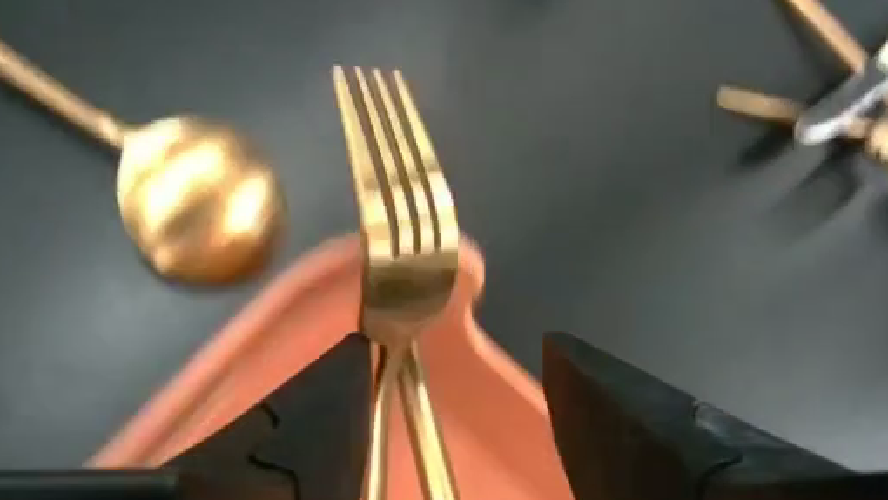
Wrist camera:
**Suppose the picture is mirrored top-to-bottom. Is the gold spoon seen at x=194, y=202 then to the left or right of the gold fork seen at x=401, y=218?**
Left.

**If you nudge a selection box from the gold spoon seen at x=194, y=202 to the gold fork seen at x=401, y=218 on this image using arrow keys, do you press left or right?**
Right.

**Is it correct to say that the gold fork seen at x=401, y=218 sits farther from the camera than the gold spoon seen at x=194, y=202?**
No.

